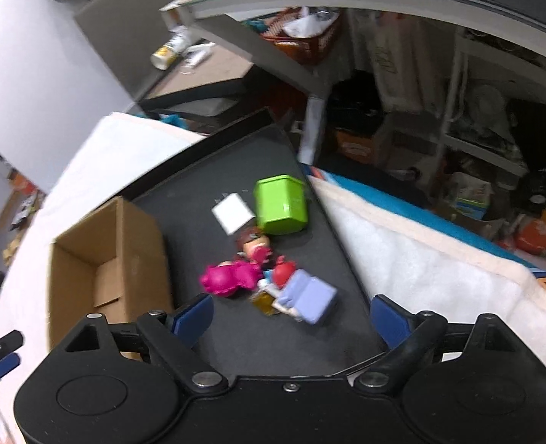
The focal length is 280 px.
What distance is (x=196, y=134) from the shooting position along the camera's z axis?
46.4cm

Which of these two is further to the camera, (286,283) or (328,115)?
(328,115)

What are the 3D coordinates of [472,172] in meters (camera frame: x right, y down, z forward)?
(0.547, -0.143, 0.632)

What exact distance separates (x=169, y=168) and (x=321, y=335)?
1.052ft

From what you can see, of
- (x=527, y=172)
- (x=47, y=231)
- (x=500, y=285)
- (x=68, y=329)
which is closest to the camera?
(x=500, y=285)

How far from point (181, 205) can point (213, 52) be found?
1.860ft

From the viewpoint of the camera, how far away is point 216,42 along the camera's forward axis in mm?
372

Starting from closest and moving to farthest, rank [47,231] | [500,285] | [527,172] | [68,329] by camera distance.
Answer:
[500,285], [68,329], [527,172], [47,231]

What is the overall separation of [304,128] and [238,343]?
576 mm

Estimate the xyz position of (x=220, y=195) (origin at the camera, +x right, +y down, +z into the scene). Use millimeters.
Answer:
(-70, -36, 378)

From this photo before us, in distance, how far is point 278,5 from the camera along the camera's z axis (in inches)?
8.72

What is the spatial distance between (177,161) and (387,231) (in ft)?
1.017

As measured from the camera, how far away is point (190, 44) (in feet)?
2.409

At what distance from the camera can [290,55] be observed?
1.645ft

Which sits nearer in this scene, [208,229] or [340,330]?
[340,330]

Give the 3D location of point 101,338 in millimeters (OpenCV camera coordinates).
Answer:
(-53, 35, 70)

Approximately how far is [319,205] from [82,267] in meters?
0.352

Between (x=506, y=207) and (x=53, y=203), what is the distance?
110.4 centimetres

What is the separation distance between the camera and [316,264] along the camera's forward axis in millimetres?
297

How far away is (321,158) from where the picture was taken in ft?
2.269

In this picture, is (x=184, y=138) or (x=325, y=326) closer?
(x=325, y=326)

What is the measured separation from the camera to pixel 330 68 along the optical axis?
608mm

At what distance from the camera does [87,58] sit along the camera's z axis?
3.805ft
